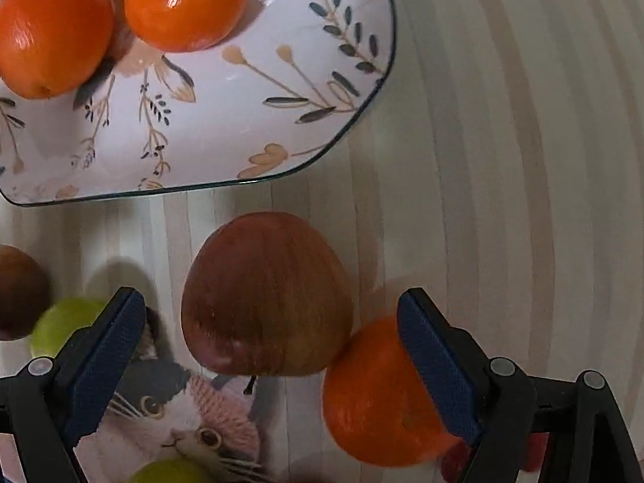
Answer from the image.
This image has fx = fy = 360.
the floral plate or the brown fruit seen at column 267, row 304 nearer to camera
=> the brown fruit
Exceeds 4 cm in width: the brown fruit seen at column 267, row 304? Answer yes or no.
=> yes
